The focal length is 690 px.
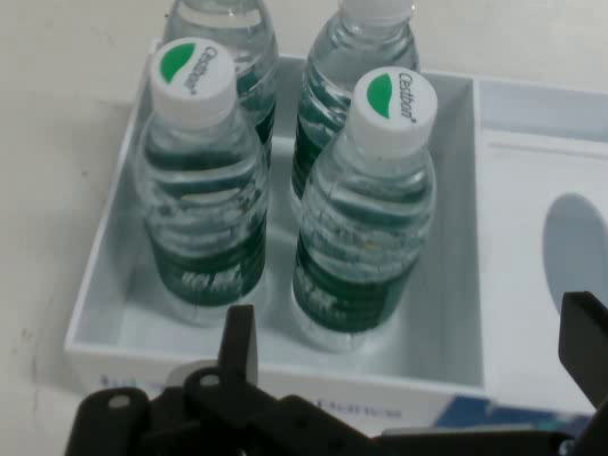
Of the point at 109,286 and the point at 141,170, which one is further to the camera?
the point at 109,286

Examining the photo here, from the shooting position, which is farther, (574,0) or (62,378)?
(574,0)

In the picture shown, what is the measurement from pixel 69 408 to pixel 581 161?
0.312 meters

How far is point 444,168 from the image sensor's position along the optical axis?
441mm

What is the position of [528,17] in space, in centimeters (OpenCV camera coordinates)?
(17.9, -16.9, 56.3)

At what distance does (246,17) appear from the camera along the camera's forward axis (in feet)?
1.069

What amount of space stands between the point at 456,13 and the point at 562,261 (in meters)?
0.279

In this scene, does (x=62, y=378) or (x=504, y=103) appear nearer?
(x=62, y=378)

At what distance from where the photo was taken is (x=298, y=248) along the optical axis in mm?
342

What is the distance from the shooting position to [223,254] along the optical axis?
32.4 centimetres

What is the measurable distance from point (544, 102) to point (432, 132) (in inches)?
2.74

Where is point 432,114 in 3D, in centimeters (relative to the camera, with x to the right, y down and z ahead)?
(4.7, -4.2, 25.6)

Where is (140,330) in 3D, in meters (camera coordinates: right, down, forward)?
(-0.095, 0.059, 0.397)

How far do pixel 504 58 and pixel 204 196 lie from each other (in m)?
0.334

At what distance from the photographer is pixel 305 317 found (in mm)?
374

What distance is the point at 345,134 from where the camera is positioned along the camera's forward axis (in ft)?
0.898

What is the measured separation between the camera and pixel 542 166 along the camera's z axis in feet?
1.271

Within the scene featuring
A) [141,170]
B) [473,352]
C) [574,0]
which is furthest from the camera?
[574,0]

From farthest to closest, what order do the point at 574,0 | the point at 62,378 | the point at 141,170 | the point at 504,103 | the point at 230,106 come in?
1. the point at 574,0
2. the point at 504,103
3. the point at 62,378
4. the point at 141,170
5. the point at 230,106

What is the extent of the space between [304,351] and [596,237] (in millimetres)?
168

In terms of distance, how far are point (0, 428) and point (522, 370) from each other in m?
0.268

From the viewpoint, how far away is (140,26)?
532 mm

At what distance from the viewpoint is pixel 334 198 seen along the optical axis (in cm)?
28.7
